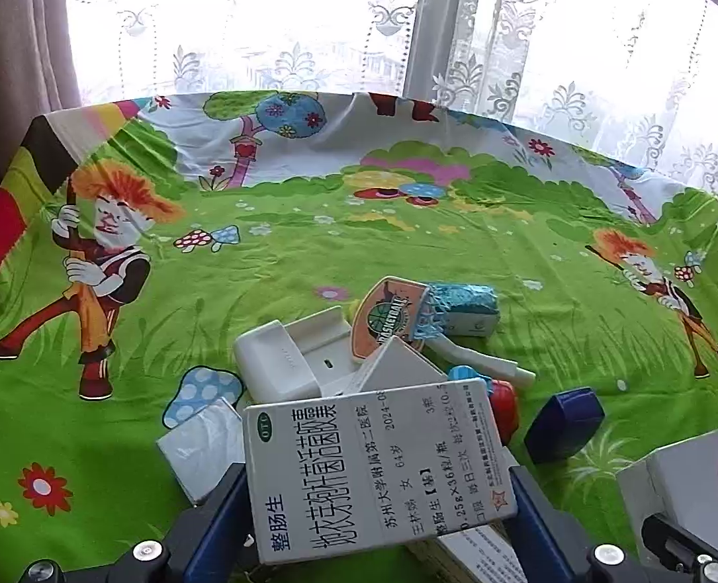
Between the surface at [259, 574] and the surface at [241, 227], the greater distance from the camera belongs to the surface at [241, 227].
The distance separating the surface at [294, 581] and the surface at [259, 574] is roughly 19 millimetres.
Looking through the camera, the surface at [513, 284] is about 354 millimetres away.
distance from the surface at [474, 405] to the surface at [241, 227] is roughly 329 millimetres
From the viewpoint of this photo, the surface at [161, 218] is 387 millimetres away.
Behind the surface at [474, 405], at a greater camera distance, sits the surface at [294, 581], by 54 millimetres.
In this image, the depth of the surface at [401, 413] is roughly 100 millimetres.
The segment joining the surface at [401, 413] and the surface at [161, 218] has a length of 376 millimetres.
